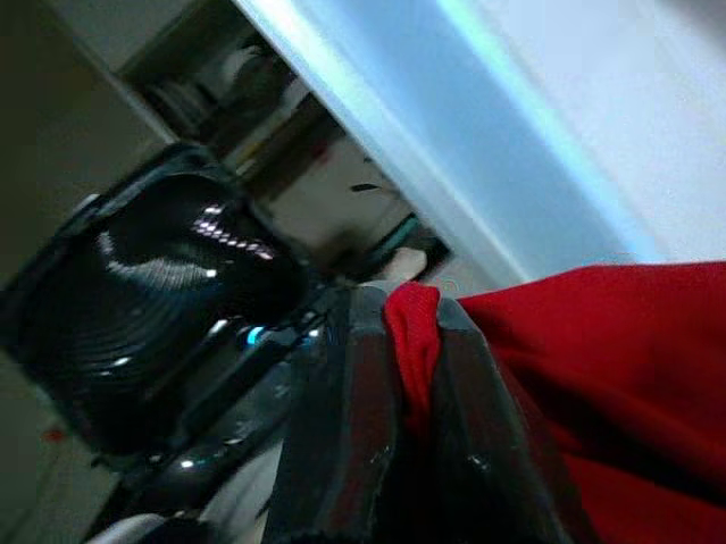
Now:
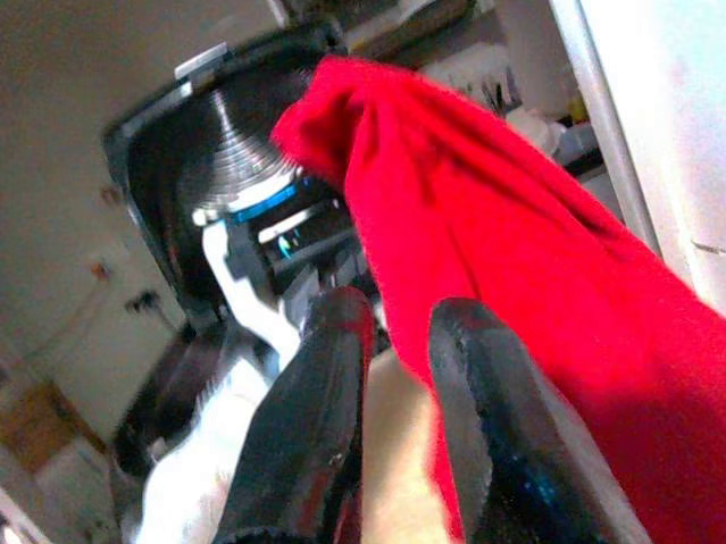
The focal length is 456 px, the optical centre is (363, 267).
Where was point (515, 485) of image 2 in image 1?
on the gripper
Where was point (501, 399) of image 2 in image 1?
on the gripper
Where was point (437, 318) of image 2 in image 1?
on the gripper
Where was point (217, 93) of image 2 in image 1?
[100, 237]
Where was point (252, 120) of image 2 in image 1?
[140, 255]
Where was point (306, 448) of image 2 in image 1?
on the gripper
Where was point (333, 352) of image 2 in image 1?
on the gripper
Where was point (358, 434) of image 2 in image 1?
on the gripper
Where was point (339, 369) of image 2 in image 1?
on the gripper
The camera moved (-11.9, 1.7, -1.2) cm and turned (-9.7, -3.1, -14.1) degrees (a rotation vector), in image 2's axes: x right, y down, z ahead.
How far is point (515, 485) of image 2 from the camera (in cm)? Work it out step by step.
Same point in image 1: it moves with the camera, so can't triangulate
Depth by eye: about 5.6 cm
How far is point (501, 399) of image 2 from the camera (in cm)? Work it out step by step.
Same point in image 1: it moves with the camera, so can't triangulate
Depth by eye: about 6.3 cm
